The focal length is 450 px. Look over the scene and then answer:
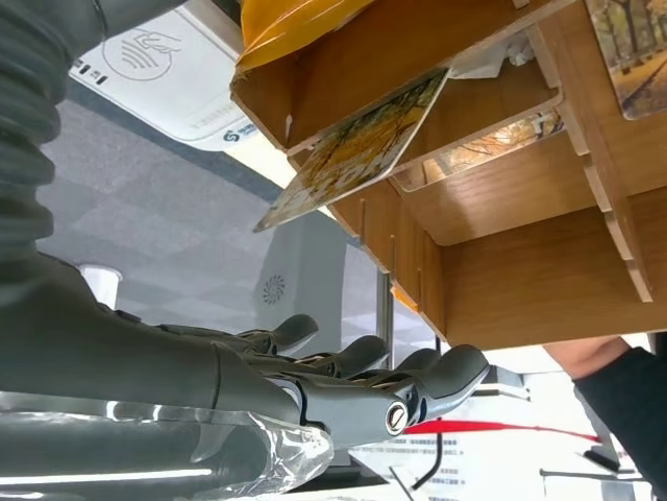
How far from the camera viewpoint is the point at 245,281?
3048mm

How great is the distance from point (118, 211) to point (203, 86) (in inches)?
87.11

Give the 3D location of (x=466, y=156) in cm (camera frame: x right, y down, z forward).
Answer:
(6.3, -4.4, 21.0)

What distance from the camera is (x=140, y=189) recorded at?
2000 millimetres

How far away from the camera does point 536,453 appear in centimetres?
479.4

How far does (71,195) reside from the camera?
2.095 metres

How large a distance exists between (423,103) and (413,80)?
0.021m

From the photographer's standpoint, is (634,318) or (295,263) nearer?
(634,318)

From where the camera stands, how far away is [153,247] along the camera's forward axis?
261.0cm

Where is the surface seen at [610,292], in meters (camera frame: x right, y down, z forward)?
(0.122, 0.019, 0.191)

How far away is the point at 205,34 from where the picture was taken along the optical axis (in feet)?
0.644

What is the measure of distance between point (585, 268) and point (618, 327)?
0.030m

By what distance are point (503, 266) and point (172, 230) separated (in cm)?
232.9

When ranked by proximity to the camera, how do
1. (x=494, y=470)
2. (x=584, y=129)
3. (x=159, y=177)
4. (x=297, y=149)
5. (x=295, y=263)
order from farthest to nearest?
(x=494, y=470) > (x=159, y=177) > (x=295, y=263) > (x=297, y=149) > (x=584, y=129)

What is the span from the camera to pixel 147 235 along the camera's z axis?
2448 millimetres

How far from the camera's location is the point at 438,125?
6.34 inches

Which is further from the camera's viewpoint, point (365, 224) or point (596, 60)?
point (365, 224)

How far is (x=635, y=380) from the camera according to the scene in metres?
0.582

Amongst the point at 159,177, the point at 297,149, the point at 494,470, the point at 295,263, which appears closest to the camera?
the point at 297,149

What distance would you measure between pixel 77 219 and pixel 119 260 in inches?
21.44

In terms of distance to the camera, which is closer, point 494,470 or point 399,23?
point 399,23

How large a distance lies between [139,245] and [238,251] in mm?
572

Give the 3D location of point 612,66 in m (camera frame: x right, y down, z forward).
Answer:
(0.104, -0.068, 0.162)
